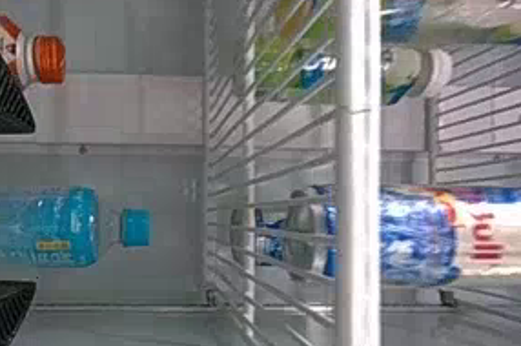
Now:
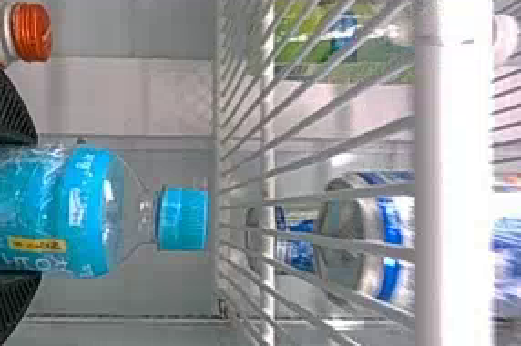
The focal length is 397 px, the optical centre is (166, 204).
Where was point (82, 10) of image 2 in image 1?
[85, 29]
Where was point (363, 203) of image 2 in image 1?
[315, 207]
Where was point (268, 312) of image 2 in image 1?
[249, 294]
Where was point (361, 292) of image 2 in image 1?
[312, 271]
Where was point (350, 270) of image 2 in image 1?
[306, 257]
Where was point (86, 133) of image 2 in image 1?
[88, 142]
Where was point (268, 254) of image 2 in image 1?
[249, 247]
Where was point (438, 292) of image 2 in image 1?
[346, 264]
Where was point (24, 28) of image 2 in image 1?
[45, 57]
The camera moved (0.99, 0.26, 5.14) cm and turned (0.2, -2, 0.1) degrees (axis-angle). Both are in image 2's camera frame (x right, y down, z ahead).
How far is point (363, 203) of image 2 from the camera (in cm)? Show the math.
Same point in image 1: (315, 207)
Lens distortion: small
Corrected for the turn = (315, 207) rotated by (-0.2, 2, -0.1) degrees = (331, 208)
Shift in x = 331 − 363 = -32 px
Pixels from centre = 331 − 166 = 165 px
Depth = (focal length × move right − pixels from centre × move ahead) ÷ shift = (397 × 0.99 − 165 × 5.14) ÷ (-32) = (393.03 − 848.1) ÷ (-32) = -455.07 ÷ (-32) = 14.2 cm
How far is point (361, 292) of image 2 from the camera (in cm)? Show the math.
Same point in image 1: (312, 271)
Lens distortion: small
Corrected for the turn = (312, 271) rotated by (-0.2, 2, -0.1) degrees = (328, 273)
Shift in x = 328 − 361 = -33 px
Pixels from centre = 328 − 166 = 162 px
Depth = (focal length × move right − pixels from centre × move ahead) ÷ shift = (397 × 0.99 − 162 × 5.14) ÷ (-33) = (393.03 − 832.68) ÷ (-33) = -439.65 ÷ (-33) = 13.3 cm
